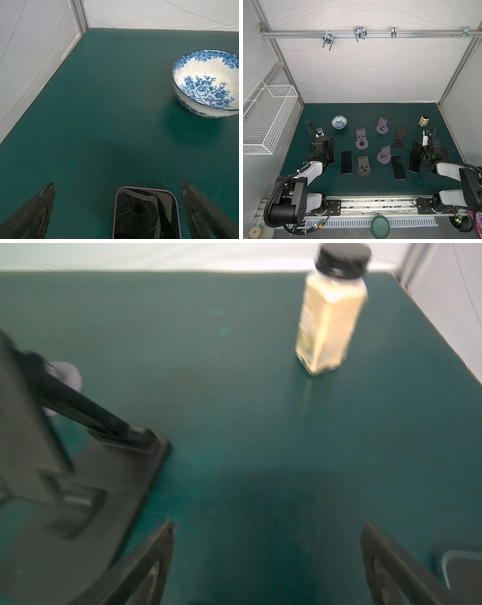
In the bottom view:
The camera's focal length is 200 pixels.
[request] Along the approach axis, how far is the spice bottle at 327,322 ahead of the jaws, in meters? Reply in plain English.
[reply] The fingertips would draw even with the spice bottle at 327,322 after a forward move of 0.134 meters.
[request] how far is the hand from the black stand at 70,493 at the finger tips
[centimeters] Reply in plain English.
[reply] Distance from the claw tips to the black stand at 70,493 is estimated at 10.7 centimeters.
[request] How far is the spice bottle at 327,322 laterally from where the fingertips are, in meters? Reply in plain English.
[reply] Relative to the jaws, the side-to-side position of the spice bottle at 327,322 is 0.056 meters to the right.
